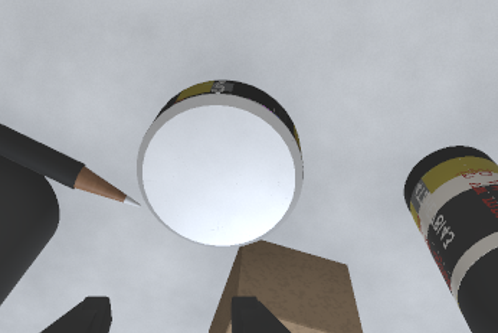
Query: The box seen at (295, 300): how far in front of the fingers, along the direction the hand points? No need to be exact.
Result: 9 cm or so.
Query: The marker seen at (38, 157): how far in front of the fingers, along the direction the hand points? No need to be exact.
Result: 14 cm or so.
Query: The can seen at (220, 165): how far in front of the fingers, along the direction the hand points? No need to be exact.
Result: 10 cm or so.
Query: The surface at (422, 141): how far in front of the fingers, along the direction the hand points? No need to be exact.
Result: 13 cm or so.
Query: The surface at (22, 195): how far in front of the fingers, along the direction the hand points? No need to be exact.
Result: 13 cm or so.
